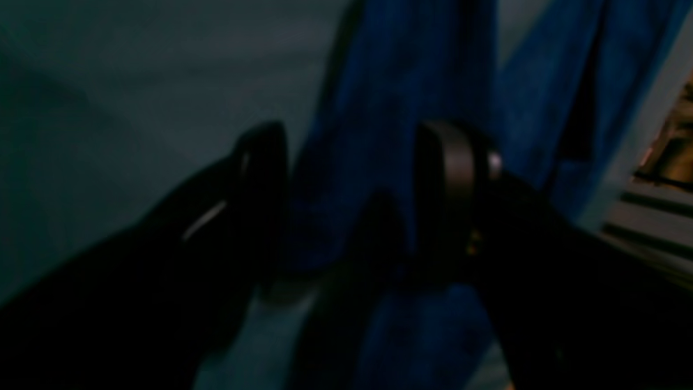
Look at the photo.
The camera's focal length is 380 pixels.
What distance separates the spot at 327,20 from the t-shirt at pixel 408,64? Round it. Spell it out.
three centimetres
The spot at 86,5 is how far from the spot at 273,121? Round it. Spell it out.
five centimetres
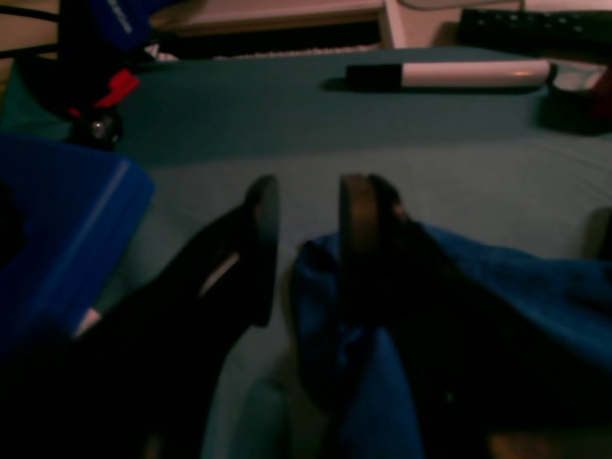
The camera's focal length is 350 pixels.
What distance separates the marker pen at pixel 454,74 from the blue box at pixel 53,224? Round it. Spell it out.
twenty-seven centimetres
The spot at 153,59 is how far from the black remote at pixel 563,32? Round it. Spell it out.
thirty-three centimetres
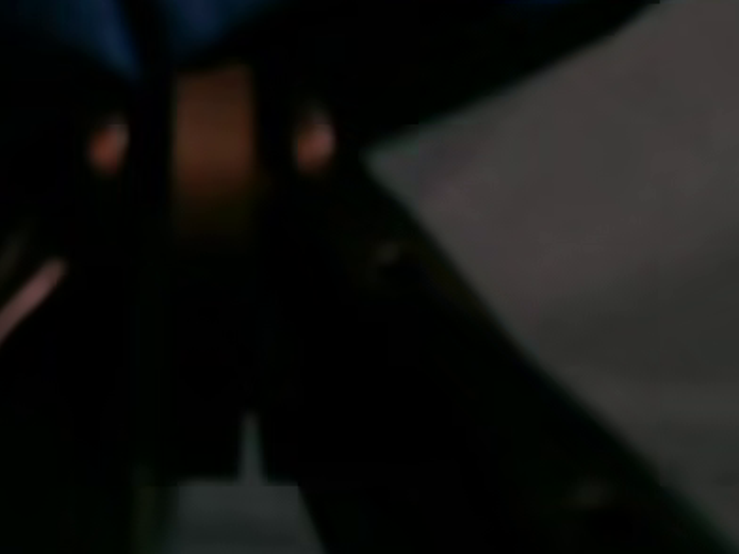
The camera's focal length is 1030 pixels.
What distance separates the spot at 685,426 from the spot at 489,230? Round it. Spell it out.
three centimetres
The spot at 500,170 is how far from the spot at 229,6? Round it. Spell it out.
four centimetres
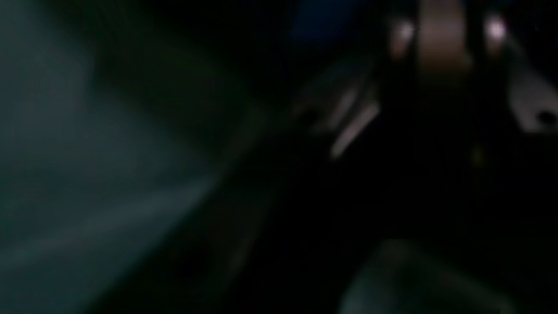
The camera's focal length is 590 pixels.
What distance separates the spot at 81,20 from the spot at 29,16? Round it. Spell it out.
one centimetre
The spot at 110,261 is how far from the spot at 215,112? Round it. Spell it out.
four centimetres
